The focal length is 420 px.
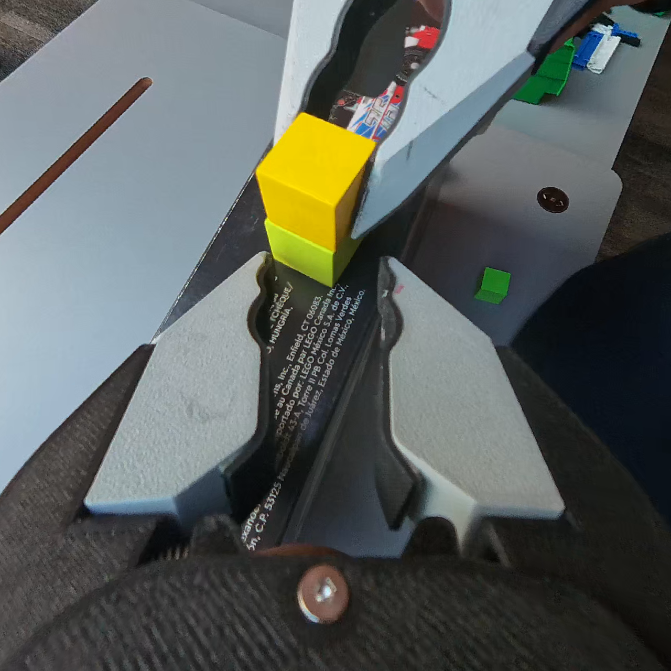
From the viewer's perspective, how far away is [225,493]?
0.070 meters

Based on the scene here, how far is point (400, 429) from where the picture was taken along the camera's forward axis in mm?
77

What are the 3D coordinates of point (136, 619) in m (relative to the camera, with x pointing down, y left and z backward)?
(0.031, 0.023, -0.050)

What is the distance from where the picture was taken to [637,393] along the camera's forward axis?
0.305 m

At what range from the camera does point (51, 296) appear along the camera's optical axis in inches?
17.03

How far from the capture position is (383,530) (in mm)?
374

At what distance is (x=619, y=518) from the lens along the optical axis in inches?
2.55

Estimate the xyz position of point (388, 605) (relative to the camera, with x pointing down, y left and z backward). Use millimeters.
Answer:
(31, -6, -52)

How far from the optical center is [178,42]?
0.545 m

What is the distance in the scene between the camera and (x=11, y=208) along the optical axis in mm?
463

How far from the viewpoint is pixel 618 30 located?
2.107 feet

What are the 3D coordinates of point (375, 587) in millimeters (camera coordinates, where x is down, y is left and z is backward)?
(29, -4, -53)
